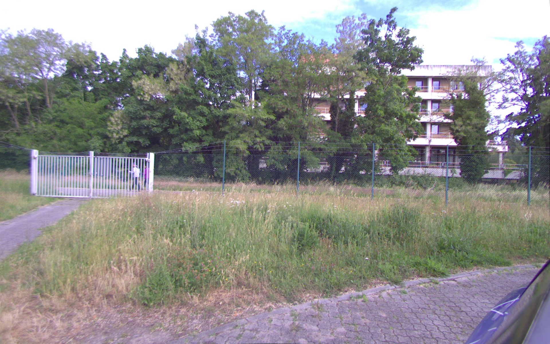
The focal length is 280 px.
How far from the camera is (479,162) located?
24.5 metres

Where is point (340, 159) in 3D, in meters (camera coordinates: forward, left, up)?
(26.03, -6.34, 0.83)

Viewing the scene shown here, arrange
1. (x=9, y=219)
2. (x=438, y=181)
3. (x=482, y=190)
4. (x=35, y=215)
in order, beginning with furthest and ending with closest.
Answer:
(x=438, y=181)
(x=482, y=190)
(x=35, y=215)
(x=9, y=219)

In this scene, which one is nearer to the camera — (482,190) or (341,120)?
(482,190)

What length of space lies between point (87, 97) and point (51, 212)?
2096cm

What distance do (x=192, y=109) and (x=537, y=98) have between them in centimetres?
3057

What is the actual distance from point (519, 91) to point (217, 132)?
2700 centimetres

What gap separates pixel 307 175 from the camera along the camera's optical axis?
81.6 feet

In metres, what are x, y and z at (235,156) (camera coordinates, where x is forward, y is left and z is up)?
(21.79, 2.77, 0.90)

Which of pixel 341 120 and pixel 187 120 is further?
pixel 341 120

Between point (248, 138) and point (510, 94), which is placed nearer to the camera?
point (248, 138)

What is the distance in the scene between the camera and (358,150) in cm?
2225

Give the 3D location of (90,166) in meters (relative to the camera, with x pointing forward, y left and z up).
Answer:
(12.18, 7.75, 0.11)

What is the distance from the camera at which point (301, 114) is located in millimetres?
19902

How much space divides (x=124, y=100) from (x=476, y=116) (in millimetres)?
29111

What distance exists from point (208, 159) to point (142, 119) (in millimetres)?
6461

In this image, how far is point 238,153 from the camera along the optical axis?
2165 centimetres

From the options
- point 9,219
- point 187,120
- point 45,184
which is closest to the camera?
point 9,219

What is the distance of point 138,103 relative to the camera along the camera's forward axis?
74.5 feet

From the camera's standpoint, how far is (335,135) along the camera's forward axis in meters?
21.6

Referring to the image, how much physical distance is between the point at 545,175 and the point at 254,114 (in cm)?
2399

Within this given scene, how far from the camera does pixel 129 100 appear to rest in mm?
21712

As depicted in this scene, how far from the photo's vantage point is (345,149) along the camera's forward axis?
22.8 m
